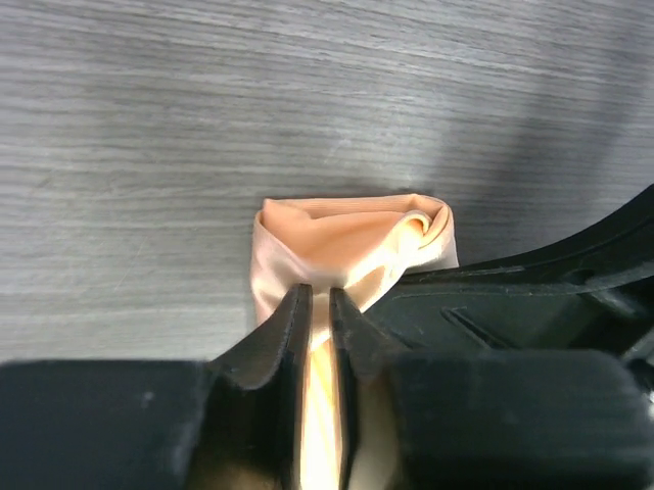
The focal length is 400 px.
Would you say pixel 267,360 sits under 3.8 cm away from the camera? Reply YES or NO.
NO.

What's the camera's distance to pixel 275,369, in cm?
From the lens, pixel 275,369 is about 7.5 cm away.

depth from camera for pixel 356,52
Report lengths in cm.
The z-distance from the camera to pixel 356,52 is 14.0 cm.

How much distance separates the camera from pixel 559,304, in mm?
Pixel 559,304 is at a depth of 132 mm.

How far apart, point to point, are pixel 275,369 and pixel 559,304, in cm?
A straight line from pixel 275,369 to pixel 559,304 would be 10.3 cm long.

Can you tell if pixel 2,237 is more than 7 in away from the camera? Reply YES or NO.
NO.

